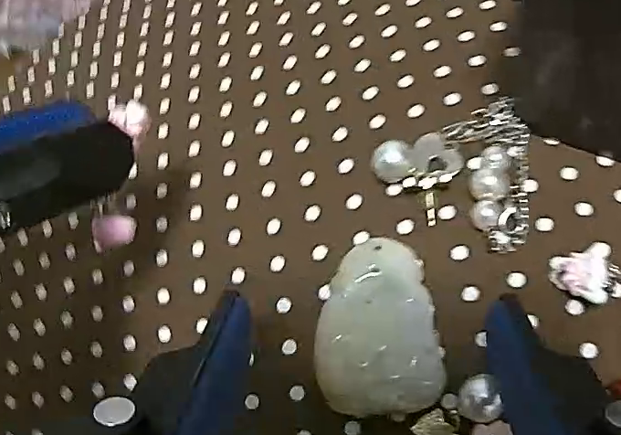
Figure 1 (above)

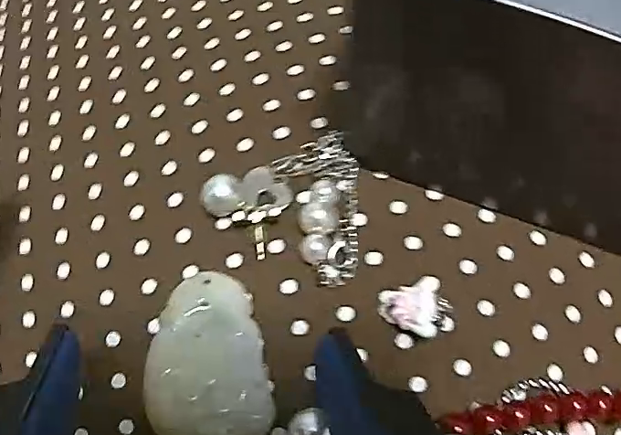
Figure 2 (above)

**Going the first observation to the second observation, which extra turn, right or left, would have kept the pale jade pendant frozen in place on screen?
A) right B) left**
B

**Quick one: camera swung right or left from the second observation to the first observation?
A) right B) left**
B

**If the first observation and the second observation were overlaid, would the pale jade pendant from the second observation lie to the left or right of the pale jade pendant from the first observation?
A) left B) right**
A

